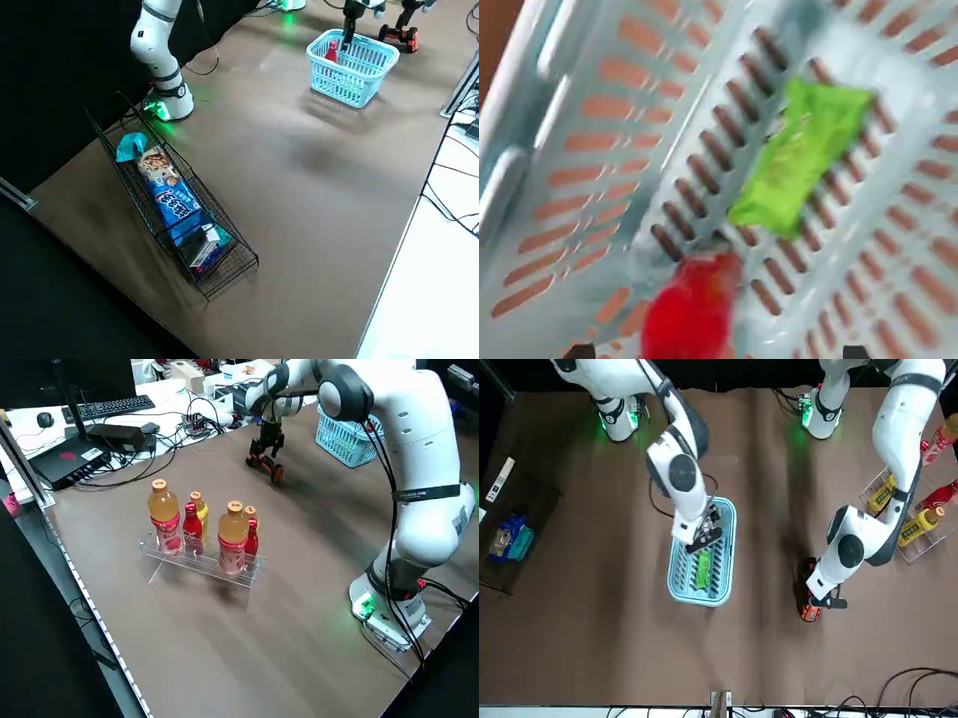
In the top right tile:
Q: Does the direction the gripper faces take it within 0.013 meters of the red cola bottle @ (680,323)? Answer yes or no.
A: no
Q: Quick one: lateral offset from the jaws to the green snack @ (800,153), in m?
A: 0.046 meters to the right
Q: How much more forward travel do the fingers need to be level with the red cola bottle @ (680,323), in m?
A: roughly 0.056 meters
